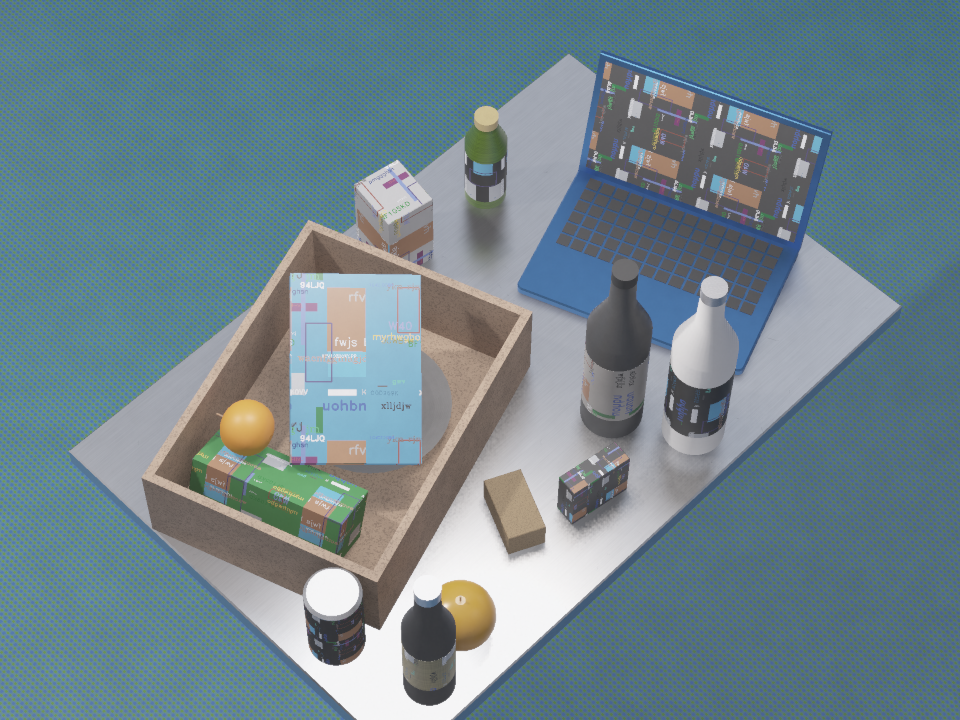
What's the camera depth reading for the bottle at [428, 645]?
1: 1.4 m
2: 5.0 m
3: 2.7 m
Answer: 3
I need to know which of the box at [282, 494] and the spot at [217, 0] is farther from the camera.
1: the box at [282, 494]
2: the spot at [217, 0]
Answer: 2
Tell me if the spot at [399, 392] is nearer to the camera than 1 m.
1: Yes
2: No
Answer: 2
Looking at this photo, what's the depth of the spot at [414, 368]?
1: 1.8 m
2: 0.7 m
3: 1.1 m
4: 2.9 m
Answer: 4
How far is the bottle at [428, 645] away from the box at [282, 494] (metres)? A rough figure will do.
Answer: 0.3 m
